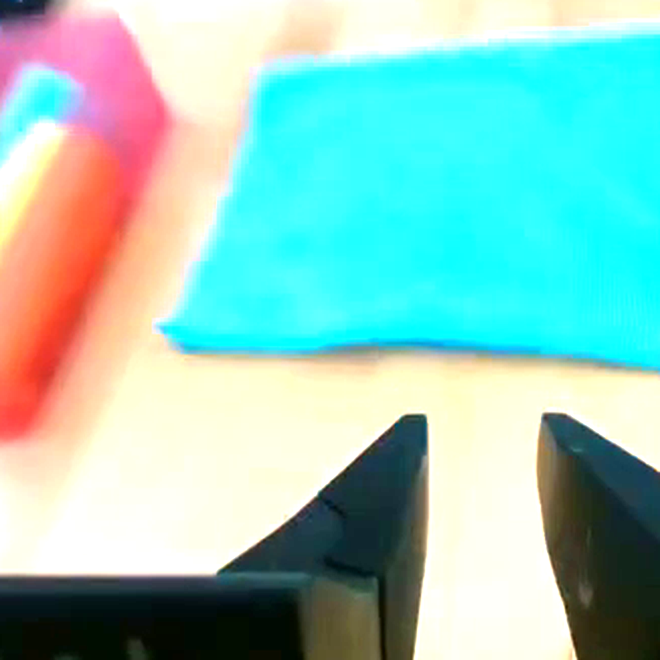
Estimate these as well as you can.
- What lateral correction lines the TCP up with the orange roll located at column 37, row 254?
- 20.4 cm left
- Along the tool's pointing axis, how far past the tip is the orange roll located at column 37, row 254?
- 22.9 cm
